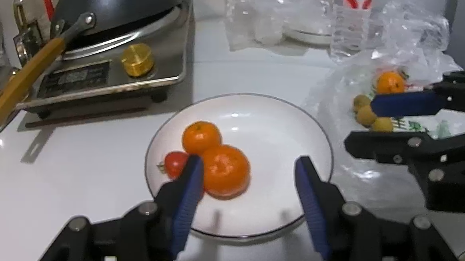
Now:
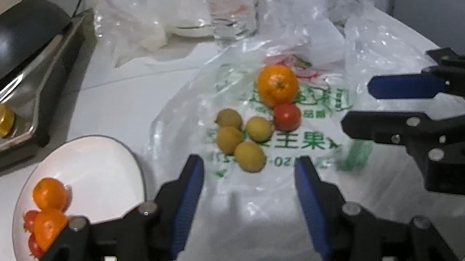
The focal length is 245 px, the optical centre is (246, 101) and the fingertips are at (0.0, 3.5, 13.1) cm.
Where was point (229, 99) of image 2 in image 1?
[359, 90]
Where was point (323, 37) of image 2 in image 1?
[421, 60]
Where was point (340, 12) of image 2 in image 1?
[426, 45]
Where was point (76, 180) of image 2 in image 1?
[237, 129]
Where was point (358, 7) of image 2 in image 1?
[438, 44]
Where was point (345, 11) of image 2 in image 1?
[430, 45]
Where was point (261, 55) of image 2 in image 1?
[381, 63]
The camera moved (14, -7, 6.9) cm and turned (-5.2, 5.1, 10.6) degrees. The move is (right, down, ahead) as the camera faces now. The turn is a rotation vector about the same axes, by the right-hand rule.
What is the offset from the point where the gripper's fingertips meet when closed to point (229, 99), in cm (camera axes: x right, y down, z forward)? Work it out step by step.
In image 1: (359, 90)
Lens distortion: too large to triangulate
Depth by eye ≈ 26.8 cm
Right of the camera = (x − centre x) × depth / focal length = (229 − 246) × 26.8 / 245 = -1.9 cm
Down from the camera = (y − centre y) × depth / focal length = (99 − 101) × 26.8 / 245 = -0.2 cm
Offset = (right, down, depth) − fingertips = (-1.9, -0.2, 26.8) − (0.0, 3.5, 13.1) = (-1.9, -3.7, 13.7) cm
Would the fingertips close on that exact spot? no
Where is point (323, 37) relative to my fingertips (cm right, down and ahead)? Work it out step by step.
In image 1: (421, 60)
Lens distortion: too large to triangulate
Depth by eye ≈ 26.1 cm
Right of the camera ≈ 8.7 cm
Down from the camera ≈ -7.2 cm
Offset = (right, down, depth) − fingertips = (8.7, -7.2, 26.1) − (0.0, 3.5, 13.1) = (8.7, -10.7, 13.0) cm
Would the fingertips close on that exact spot? no
